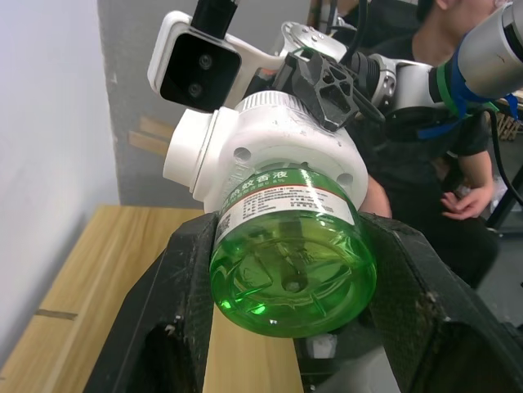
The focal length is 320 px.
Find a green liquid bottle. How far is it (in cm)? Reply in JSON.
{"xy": [292, 266], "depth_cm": 7.8}
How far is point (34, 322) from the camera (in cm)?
35.1
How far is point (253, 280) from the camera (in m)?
0.081
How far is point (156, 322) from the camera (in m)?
0.057
